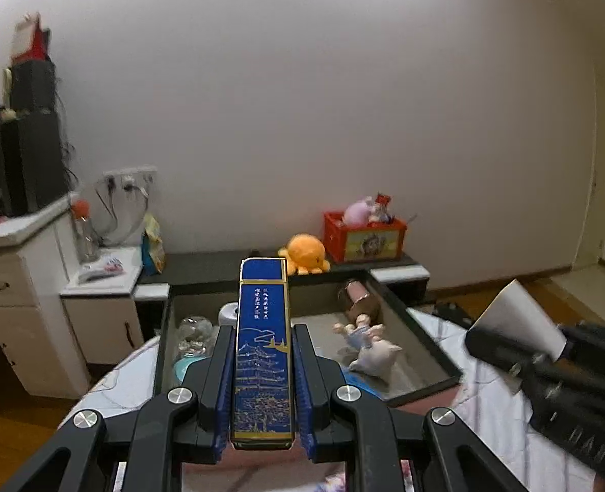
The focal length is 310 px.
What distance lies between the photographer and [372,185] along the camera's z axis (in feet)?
4.80

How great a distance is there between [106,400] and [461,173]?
5.959 feet

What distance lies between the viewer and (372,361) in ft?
1.00

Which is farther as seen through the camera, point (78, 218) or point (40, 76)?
point (78, 218)

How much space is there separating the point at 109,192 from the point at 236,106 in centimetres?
65.2

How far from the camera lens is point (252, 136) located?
1241mm

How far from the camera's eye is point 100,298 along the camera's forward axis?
92.0cm

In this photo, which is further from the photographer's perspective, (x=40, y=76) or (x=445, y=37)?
(x=445, y=37)

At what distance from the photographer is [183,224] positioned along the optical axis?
129.9 centimetres

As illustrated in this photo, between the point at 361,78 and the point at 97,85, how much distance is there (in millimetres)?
1148

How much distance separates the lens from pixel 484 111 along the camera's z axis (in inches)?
58.37

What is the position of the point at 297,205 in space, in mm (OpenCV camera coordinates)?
(-19, -182, 1404)

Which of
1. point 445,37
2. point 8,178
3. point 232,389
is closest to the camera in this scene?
point 232,389

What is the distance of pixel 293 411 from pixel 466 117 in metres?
1.82

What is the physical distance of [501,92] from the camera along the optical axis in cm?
146.6

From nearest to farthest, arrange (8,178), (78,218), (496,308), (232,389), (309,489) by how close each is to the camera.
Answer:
(232,389) < (496,308) < (309,489) < (8,178) < (78,218)

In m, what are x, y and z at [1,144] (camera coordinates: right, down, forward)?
(-1.015, -0.370, 0.658)

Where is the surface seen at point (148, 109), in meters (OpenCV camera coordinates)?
(-0.610, -0.565, 1.080)

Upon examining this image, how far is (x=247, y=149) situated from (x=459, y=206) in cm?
122.2

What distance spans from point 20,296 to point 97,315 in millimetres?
310

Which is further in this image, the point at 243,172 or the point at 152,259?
the point at 243,172

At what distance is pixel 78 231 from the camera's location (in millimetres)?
1042

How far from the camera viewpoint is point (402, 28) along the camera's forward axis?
1.21 metres
